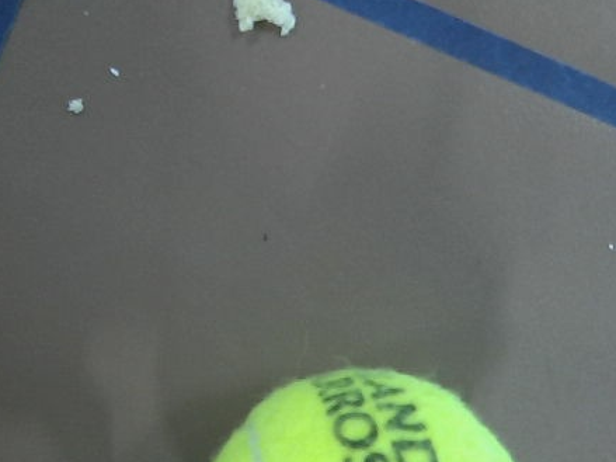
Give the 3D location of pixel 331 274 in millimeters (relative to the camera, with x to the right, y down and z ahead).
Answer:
(6, 11, 171)

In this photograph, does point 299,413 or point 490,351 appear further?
point 490,351

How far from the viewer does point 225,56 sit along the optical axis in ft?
0.548

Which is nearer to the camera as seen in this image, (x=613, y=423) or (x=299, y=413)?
(x=299, y=413)

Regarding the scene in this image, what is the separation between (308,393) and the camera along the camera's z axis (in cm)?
13.3

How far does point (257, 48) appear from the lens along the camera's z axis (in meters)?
0.167

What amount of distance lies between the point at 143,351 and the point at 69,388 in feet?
0.070

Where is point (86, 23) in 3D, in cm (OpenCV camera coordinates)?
(-5.7, -5.4, 16.4)

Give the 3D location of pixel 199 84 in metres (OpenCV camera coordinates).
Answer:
(-0.028, -0.038, 0.167)

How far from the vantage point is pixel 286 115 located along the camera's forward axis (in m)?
0.169

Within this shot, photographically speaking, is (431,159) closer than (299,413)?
No

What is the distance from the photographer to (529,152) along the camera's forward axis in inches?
6.82

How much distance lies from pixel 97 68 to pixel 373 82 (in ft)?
0.236

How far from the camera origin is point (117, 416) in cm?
16.9

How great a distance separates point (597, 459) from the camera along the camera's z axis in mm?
178

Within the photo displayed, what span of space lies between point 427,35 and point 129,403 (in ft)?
0.405

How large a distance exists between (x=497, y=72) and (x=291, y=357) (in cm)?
9.2

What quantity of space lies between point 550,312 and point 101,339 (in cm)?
11.8

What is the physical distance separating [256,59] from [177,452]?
0.104m

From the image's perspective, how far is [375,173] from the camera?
17.1cm

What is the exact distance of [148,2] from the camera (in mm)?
165
